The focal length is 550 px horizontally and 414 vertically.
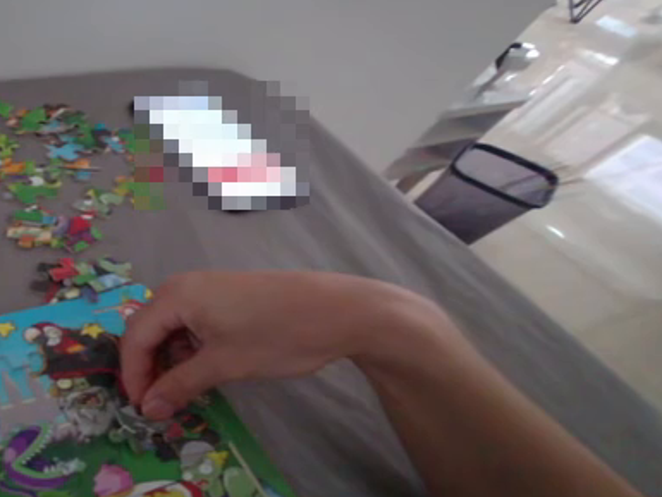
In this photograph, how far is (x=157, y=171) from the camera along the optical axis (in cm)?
42.3

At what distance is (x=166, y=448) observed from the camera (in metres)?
0.250

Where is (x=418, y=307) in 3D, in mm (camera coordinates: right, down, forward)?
(29, 30, 239)

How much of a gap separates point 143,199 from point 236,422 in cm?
19.5

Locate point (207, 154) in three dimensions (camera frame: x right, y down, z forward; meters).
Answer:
(-0.091, -0.097, 0.424)

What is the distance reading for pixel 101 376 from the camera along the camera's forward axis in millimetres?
261

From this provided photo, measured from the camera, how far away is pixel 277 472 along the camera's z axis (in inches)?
10.70

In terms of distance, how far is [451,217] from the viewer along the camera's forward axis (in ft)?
4.794

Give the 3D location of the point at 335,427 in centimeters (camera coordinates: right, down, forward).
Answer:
(0.0, 12.4, 31.1)

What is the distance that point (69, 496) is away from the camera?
0.213 m

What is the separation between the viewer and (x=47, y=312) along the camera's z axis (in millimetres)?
269

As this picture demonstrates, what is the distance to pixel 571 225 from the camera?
15.759 feet

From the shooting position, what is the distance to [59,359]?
0.838 feet
